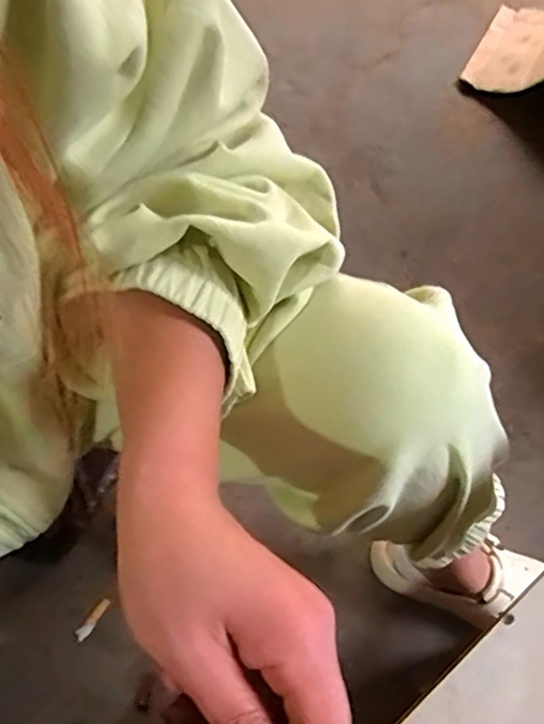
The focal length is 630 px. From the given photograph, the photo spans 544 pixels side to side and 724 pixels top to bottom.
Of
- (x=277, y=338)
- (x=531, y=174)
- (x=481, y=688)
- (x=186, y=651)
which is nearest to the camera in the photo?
(x=186, y=651)

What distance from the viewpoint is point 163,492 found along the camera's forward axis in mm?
247

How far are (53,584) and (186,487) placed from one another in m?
0.560

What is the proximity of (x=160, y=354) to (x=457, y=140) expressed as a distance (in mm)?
866

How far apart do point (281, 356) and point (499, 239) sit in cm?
71.4

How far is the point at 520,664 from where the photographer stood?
0.964 ft

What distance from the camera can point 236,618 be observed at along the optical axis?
0.212 metres

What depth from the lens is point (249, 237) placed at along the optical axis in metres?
0.297

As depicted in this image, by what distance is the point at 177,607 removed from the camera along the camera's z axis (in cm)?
21.2

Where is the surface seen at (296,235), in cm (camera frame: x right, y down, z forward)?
(1.2, -5.6, 30.6)

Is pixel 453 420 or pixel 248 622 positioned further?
pixel 453 420

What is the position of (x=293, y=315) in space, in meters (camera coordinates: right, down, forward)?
(0.012, -0.022, 0.346)

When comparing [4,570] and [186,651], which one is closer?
[186,651]

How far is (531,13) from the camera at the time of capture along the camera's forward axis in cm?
106.3

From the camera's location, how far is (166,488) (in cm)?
24.9

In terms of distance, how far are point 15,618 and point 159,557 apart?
611 mm

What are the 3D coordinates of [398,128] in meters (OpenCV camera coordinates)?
(0.202, -0.358, 1.069)

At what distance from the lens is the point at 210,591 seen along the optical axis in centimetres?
21.6

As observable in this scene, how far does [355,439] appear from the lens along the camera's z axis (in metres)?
0.329

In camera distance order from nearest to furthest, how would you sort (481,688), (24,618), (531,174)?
(481,688), (24,618), (531,174)

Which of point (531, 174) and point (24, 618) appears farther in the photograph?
point (531, 174)

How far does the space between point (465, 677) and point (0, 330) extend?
28.4 centimetres

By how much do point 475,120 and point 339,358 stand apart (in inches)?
32.01
